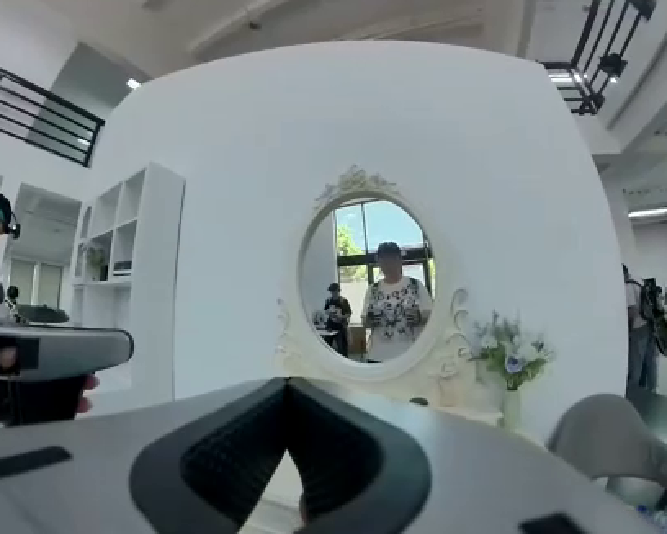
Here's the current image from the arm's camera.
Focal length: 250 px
The z-distance from the camera to the point at (324,59) is 863 mm.
The point at (250,253) has a depth from the camera of 871 mm.
The z-distance from the camera to the point at (474,75) is 745 mm.
Out of the point at (429,360) and the point at (303,87), the one further from the camera is the point at (303,87).
From the viewpoint of this photo, the point at (335,428) is 80 mm away.
The camera is separated from the point at (337,353) by 780 mm.
A string stretched from the point at (474,75) to the point at (335,428) would measure 1151 mm.
